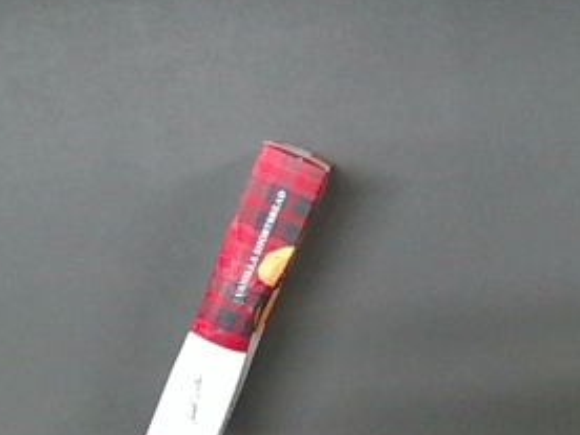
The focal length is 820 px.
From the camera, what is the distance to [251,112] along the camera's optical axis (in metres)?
0.55

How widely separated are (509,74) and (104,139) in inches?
10.89

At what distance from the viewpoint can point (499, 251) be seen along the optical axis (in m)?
0.55

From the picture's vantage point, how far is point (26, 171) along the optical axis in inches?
22.23

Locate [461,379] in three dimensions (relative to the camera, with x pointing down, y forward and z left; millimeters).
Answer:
(113, 562, -120)

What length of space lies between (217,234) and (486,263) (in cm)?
18.6

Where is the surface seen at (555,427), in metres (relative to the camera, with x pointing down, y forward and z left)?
(0.148, 0.562, -0.187)

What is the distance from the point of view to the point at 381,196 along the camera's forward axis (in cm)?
55.4

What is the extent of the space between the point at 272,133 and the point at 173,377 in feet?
0.57

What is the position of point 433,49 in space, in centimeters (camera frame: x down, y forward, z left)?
(-11.1, 54.5, -9.6)

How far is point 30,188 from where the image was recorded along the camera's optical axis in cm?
56.5

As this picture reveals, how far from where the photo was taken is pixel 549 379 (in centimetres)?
56.0

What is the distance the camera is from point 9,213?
56.7cm

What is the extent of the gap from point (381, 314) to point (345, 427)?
8.5 cm

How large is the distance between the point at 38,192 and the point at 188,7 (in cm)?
16.2

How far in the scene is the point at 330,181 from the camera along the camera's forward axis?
55.3cm

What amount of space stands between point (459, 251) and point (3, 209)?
0.32 meters

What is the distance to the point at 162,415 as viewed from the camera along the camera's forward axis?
49.4cm
